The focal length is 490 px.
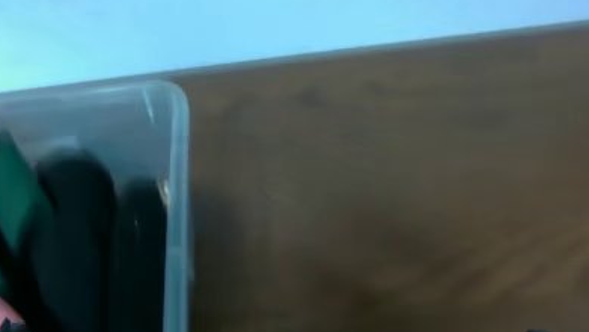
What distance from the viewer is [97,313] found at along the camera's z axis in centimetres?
26.1

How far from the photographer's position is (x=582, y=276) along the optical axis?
397mm

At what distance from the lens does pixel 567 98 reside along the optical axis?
0.55 metres

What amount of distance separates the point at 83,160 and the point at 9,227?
63mm

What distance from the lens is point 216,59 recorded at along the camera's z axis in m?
0.59

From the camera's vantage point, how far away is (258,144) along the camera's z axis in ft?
1.67

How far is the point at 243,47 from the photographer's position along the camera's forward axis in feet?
1.93

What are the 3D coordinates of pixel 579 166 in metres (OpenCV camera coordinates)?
(0.273, 0.001, 0.478)

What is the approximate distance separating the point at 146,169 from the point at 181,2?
0.23m

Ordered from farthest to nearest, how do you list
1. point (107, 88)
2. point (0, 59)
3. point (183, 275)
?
1. point (0, 59)
2. point (107, 88)
3. point (183, 275)

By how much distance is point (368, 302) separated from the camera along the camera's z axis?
0.39 meters

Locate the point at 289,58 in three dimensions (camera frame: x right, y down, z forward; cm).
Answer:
(-0.6, -13.2, 60.8)

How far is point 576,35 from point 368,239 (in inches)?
16.26

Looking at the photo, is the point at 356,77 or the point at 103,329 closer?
the point at 103,329

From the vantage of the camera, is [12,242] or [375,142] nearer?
[12,242]

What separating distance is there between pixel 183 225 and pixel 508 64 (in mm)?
468

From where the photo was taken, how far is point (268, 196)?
46.1 cm

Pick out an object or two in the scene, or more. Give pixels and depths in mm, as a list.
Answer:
- table (430, 205): 449 mm
